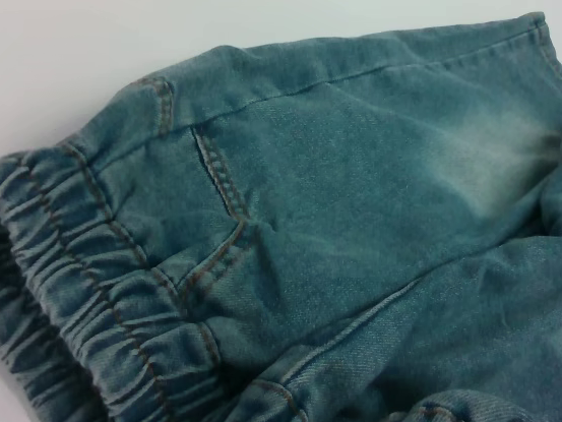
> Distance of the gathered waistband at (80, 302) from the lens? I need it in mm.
Somewhere near 215 mm.
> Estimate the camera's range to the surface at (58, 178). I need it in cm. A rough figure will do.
About 22 cm.
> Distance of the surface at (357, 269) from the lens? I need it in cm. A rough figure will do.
Approximately 30 cm.
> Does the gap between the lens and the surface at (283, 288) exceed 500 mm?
Nope
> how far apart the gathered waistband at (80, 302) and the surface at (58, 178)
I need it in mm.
My estimate is 46 mm.
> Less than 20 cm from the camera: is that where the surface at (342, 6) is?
Nope
